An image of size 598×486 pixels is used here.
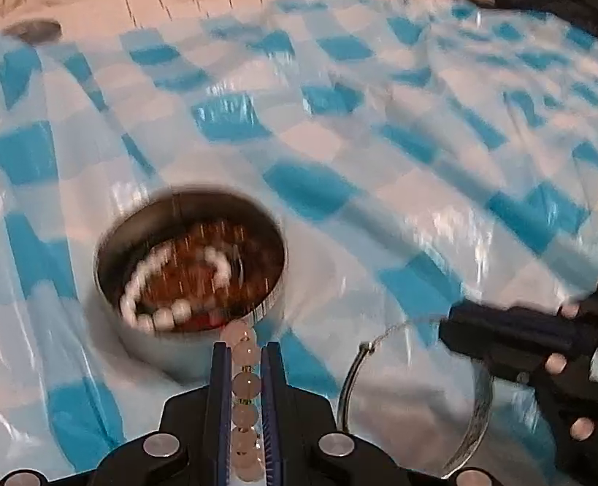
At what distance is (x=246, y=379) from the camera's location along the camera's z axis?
124 mm

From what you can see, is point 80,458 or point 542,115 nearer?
point 80,458

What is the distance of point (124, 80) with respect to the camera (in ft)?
1.384

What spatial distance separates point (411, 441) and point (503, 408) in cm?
5.2

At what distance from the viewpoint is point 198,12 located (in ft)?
2.009

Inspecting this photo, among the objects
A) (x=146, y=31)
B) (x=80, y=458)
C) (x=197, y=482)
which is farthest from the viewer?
(x=146, y=31)

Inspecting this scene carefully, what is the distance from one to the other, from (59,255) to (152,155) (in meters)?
0.113

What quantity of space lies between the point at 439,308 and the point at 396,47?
0.394 meters

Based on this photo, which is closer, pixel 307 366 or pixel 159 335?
pixel 159 335

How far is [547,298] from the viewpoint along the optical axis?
0.818ft

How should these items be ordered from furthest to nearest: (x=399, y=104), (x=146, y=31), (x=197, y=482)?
(x=146, y=31) → (x=399, y=104) → (x=197, y=482)

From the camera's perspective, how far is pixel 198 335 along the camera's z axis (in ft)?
0.618

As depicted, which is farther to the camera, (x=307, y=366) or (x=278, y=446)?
(x=307, y=366)

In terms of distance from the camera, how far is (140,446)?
2.95 inches

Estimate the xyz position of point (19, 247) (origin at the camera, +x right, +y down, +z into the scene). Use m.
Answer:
(-0.159, 0.002, 0.221)

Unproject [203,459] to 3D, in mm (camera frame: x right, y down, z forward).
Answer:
(-17, 41, 76)

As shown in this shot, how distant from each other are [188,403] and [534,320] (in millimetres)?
127

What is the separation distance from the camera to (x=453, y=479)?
0.230 ft

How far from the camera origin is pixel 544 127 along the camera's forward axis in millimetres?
420

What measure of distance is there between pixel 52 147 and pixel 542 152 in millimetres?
427

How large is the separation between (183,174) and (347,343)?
0.169 m

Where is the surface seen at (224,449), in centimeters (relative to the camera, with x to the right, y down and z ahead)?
(-1.3, 4.0, 7.9)

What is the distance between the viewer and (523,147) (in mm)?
382
